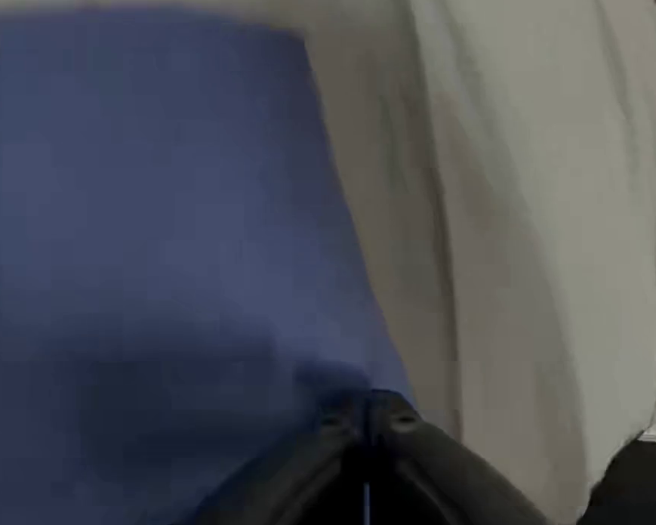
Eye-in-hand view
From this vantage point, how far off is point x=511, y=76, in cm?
around 18.0cm
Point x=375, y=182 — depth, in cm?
around 13.3cm
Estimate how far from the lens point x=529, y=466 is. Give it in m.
around 0.163m
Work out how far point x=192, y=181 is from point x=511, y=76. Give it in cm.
around 15.9cm
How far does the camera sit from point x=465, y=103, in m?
around 0.159m
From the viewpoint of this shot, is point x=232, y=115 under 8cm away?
no
